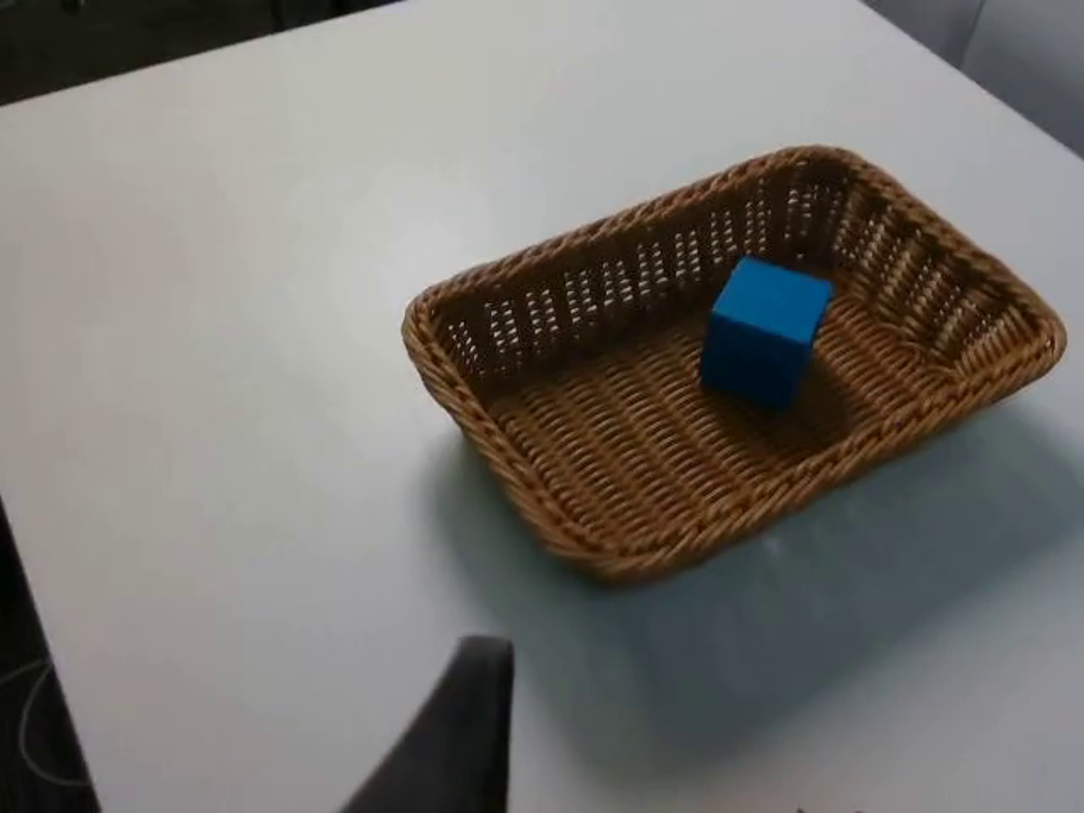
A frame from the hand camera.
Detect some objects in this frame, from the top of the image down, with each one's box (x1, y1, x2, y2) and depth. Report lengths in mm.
brown wicker basket: [403, 147, 1065, 581]; 571 mm
blue cube: [701, 257, 832, 408]; 515 mm

